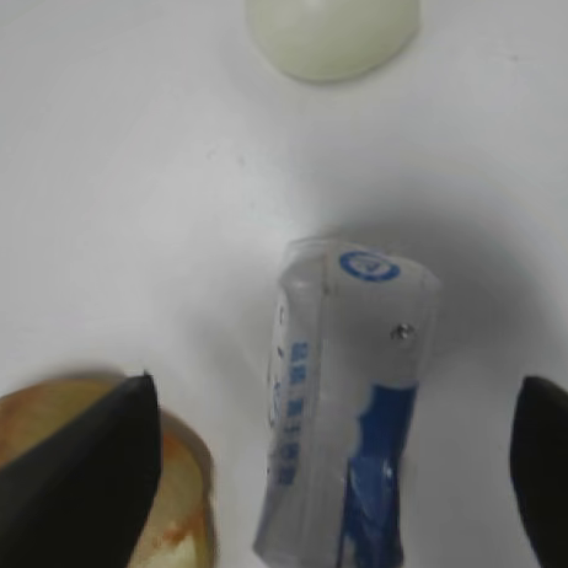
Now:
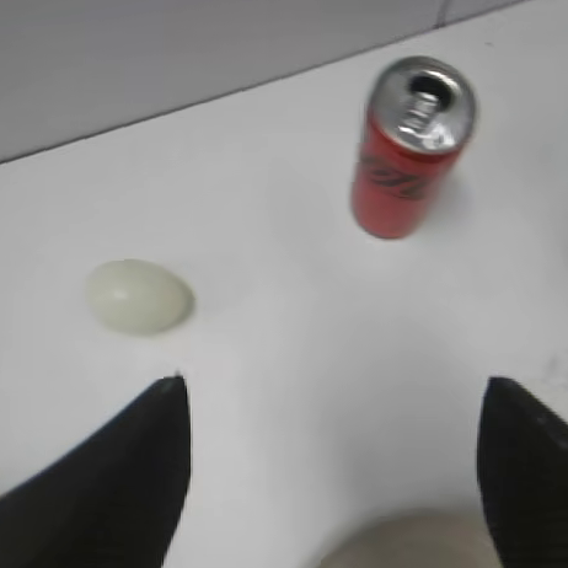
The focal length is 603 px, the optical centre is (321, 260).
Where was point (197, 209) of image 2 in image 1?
out of view
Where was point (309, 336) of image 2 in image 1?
out of view
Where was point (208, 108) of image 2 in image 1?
out of view
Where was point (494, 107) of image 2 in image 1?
out of view
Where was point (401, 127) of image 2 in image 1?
out of view
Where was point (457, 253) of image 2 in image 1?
out of view
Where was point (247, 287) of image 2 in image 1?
[479, 11]
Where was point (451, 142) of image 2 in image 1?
out of view
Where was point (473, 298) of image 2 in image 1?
out of view
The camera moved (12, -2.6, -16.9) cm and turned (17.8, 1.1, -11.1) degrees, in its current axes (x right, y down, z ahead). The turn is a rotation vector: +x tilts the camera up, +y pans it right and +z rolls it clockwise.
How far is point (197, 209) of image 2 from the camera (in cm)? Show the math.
Match in image 1: out of view, so can't triangulate
Depth ~ 44.0 cm
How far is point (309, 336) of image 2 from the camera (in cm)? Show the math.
Match in image 1: out of view, so can't triangulate
Depth ~ 42.1 cm
